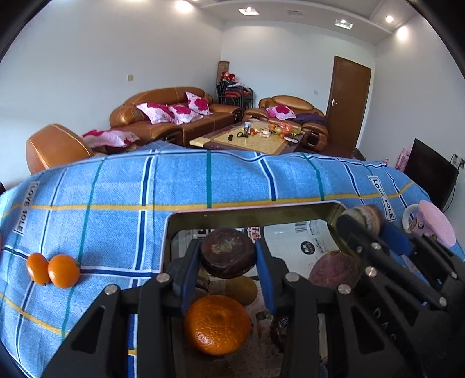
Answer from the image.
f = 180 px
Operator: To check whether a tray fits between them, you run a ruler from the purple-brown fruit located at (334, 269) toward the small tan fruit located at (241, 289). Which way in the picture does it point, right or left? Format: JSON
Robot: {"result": "left"}
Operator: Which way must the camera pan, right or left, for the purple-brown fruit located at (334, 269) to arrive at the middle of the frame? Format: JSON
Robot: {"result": "right"}
